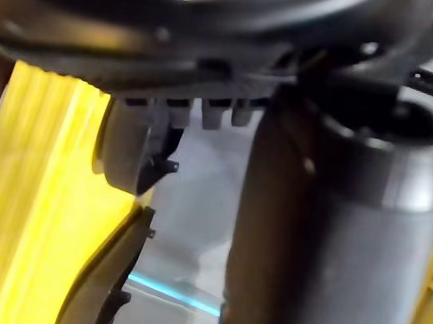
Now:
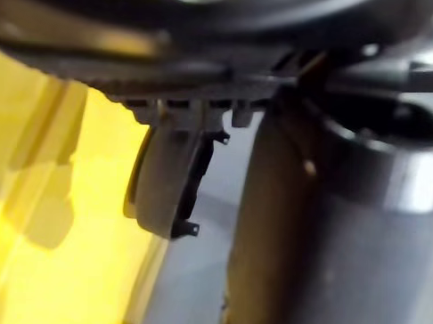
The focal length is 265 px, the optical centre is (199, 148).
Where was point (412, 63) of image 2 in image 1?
on the gripper
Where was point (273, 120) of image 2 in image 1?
on the gripper
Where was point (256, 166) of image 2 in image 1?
on the gripper
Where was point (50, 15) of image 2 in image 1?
on the gripper
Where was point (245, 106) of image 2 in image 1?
on the gripper
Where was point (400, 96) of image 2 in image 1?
on the gripper
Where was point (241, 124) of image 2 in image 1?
on the gripper
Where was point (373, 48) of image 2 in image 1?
on the gripper
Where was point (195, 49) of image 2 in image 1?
on the gripper
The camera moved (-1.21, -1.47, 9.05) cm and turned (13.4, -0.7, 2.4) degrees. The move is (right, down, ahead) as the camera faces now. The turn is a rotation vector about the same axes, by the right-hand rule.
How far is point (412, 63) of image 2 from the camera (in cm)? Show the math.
Match in image 1: it moves with the camera, so can't triangulate
Estimated depth ≈ 5.2 cm
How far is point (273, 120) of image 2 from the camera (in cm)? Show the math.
Match in image 1: it moves with the camera, so can't triangulate
Estimated depth ≈ 5.7 cm
